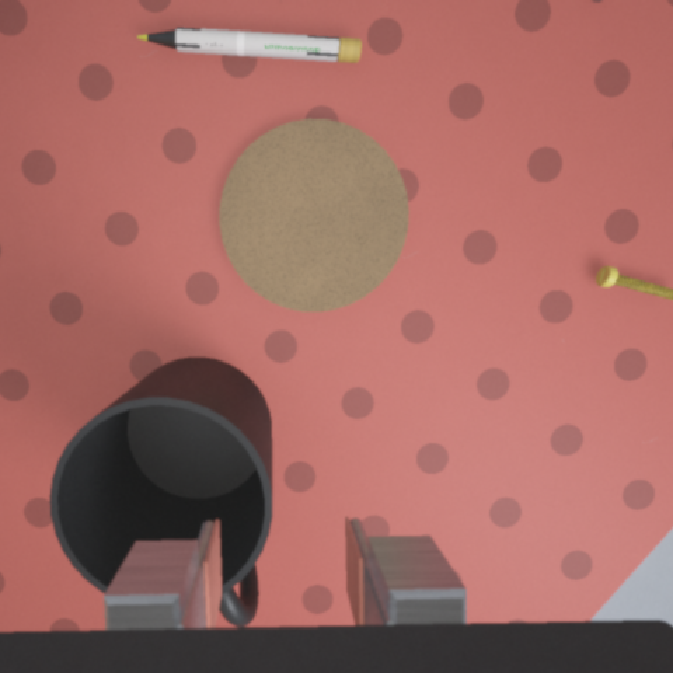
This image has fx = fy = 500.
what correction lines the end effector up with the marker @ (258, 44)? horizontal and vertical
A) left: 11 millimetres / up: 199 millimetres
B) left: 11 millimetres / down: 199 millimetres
A

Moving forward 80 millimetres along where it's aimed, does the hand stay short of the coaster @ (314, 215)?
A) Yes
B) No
A

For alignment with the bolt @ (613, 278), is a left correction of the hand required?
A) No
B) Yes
A

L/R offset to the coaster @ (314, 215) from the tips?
right: 19 millimetres

